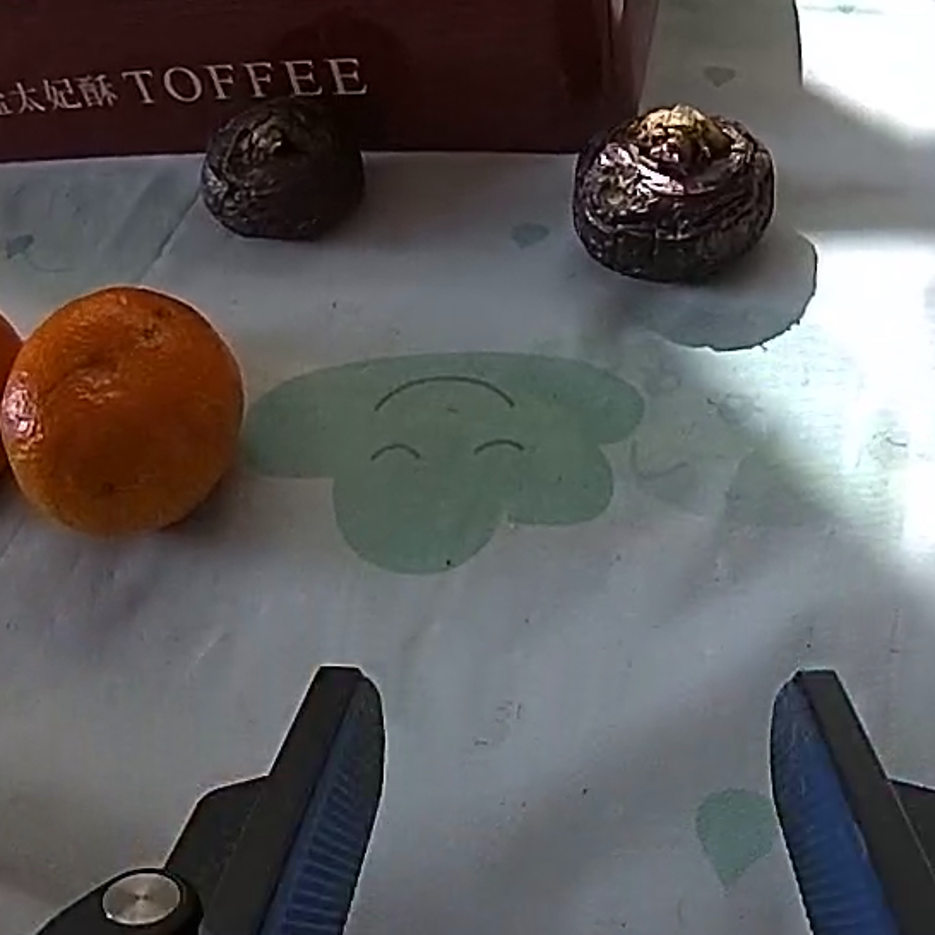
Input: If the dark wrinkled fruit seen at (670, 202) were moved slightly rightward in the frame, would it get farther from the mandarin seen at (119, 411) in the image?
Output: yes
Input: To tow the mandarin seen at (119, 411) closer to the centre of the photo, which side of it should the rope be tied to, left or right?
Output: right
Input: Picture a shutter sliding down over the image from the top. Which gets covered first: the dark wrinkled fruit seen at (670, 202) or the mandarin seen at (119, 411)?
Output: the dark wrinkled fruit
